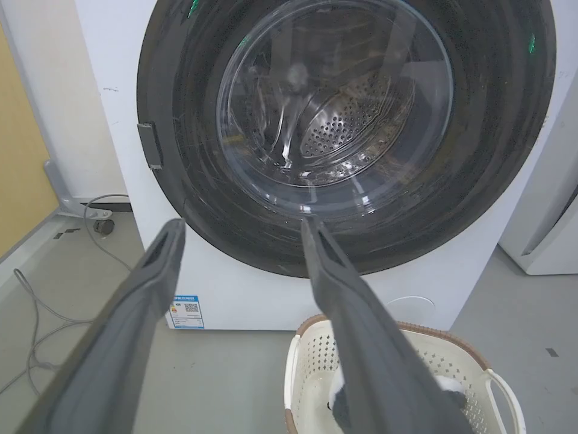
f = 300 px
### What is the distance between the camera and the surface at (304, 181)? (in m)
The surface at (304, 181) lies at roughly 0.483 m from the camera.

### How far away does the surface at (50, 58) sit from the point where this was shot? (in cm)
Looking through the camera, the surface at (50, 58) is about 73.6 cm away.

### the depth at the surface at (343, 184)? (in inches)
Relative to the camera, the surface at (343, 184) sits at a depth of 19.2 in.

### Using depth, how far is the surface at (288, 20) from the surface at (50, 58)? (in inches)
The distance of the surface at (288, 20) from the surface at (50, 58) is about 32.3 in.

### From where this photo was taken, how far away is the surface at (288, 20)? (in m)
The surface at (288, 20) appears at a camera distance of 0.341 m.

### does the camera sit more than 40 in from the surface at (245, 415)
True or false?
False.

